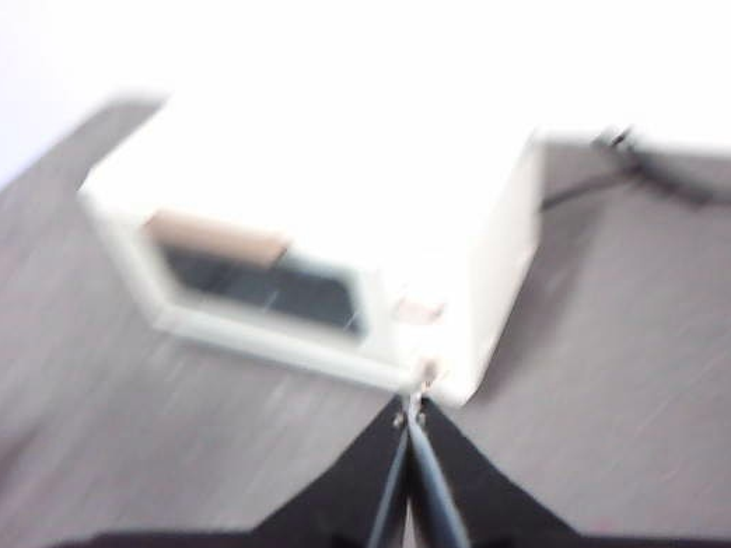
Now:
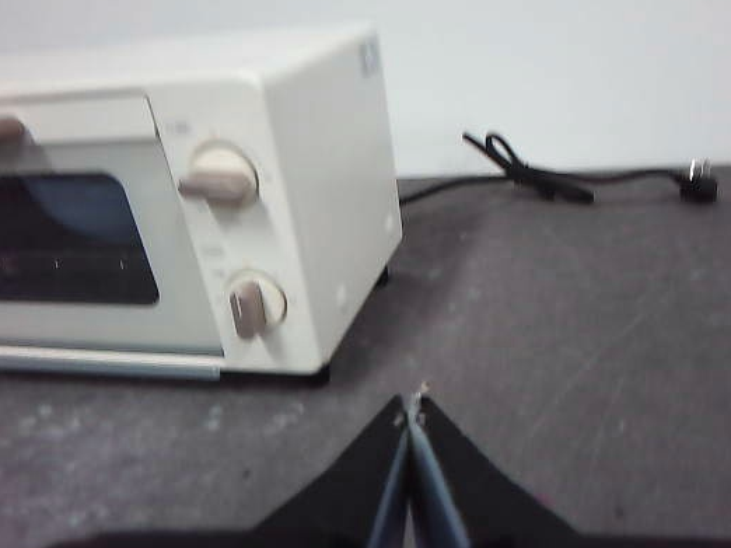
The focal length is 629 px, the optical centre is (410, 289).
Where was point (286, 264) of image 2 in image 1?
[457, 349]
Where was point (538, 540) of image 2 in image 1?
on the gripper
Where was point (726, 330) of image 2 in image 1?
out of view
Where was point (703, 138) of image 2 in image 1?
out of view
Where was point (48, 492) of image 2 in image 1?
[301, 462]
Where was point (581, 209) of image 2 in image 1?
[693, 214]
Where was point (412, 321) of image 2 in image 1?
[535, 338]
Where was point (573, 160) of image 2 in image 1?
[697, 141]
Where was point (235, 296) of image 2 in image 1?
[422, 367]
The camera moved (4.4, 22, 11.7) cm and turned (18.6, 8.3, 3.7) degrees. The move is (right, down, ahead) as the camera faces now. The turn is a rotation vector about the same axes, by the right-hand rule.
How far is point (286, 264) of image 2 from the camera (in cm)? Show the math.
Match in image 1: (457, 349)
Lens distortion: small
Corrected for the turn = (457, 349) rotated by (-18.6, -8.3, -3.7) degrees = (376, 569)
Shift in y = 569 − 264 = 305 px
Pixels from centre = 569 − 289 = 280 px
Depth = (focal length × move down − pixels from centre × move ahead) ÷ shift = (629 × 22 − 280 × 11.7) ÷ 305 = (13838 − 3276) ÷ 305 = 10562 ÷ 305 = 34.6 cm
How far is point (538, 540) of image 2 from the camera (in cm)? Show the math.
Match in image 1: it moves with the camera, so can't triangulate
Depth ≈ 5.8 cm
